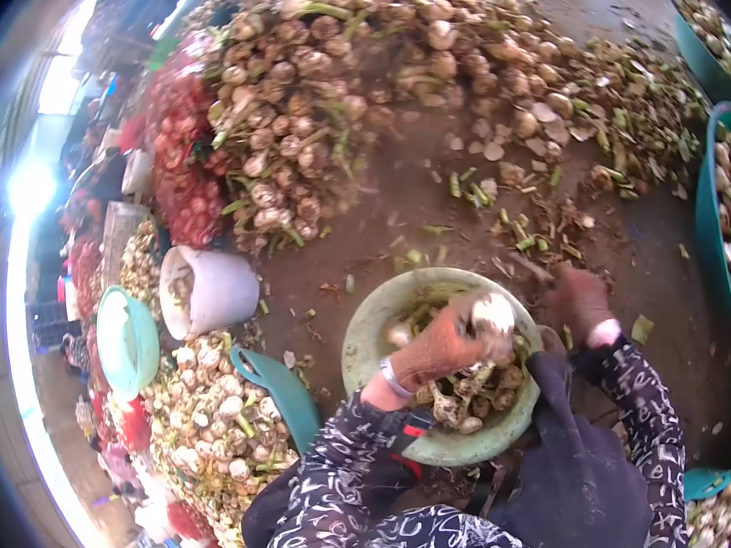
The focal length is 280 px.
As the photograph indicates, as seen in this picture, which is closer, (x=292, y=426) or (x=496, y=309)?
(x=496, y=309)

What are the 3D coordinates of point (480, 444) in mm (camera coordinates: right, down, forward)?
(200, 306, 408)

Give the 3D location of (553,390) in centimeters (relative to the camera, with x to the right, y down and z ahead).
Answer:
(18.8, 11.8, 22.1)

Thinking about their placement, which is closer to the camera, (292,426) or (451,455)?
(451,455)

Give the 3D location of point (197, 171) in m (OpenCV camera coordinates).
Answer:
(-0.494, -0.301, 0.677)

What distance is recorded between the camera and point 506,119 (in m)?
0.44

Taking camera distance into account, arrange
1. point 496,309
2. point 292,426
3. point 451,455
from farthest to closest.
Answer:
point 292,426
point 451,455
point 496,309

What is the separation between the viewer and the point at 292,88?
44.8cm

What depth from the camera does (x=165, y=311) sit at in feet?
2.22

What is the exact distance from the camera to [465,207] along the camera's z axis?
52.0 centimetres

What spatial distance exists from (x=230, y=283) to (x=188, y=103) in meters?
0.48

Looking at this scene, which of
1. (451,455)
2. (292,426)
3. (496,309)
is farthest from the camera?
(292,426)

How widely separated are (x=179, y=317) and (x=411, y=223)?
71.2 cm

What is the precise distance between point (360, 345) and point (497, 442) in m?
0.31

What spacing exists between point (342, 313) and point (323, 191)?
11.05 inches

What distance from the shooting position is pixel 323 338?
68.0 centimetres

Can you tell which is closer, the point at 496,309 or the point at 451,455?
the point at 496,309

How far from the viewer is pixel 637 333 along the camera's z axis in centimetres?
33.3

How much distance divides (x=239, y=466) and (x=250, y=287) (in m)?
0.48

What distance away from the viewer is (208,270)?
2.076ft

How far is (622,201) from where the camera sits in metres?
0.35

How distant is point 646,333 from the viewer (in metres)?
0.33

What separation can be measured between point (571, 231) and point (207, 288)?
79.9 centimetres
